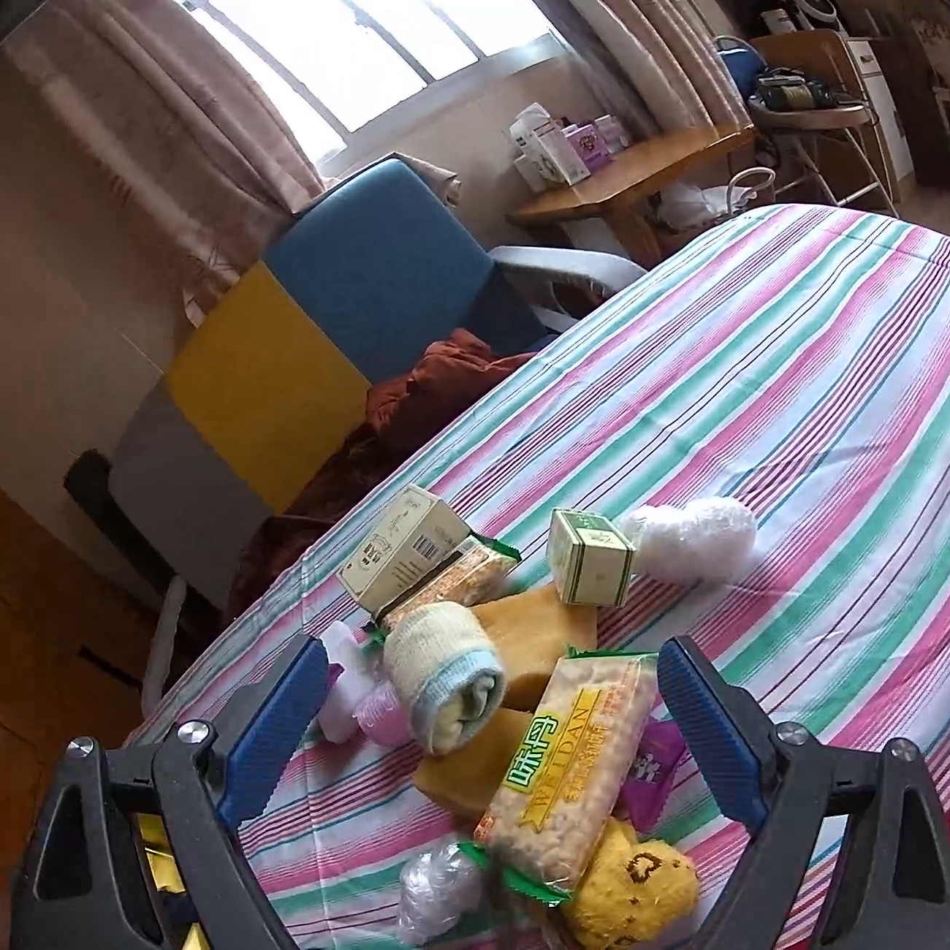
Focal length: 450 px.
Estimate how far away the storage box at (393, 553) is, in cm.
32.7
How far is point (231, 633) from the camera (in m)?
0.52
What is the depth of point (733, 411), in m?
0.27
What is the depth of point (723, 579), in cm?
21.2
